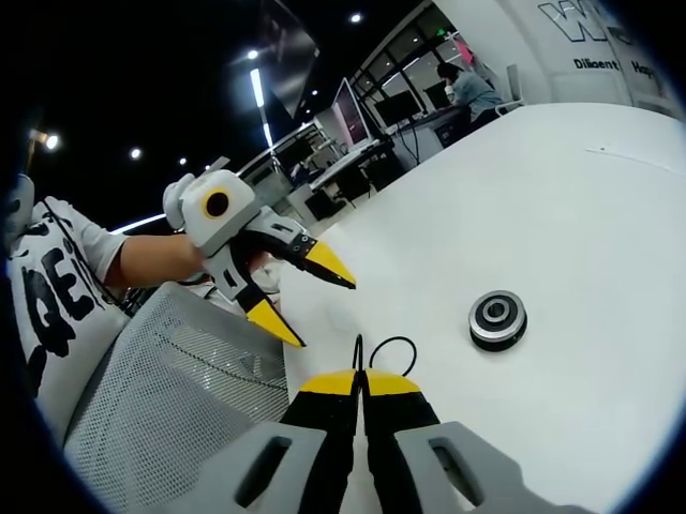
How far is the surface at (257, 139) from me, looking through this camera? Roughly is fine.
4.22m.

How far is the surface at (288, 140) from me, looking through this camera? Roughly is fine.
4.63m.

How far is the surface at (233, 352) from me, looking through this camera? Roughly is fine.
0.24m.

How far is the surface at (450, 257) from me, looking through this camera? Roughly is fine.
0.23m.

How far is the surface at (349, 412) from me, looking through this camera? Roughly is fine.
0.07m.

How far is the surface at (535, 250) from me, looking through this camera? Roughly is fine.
0.16m.

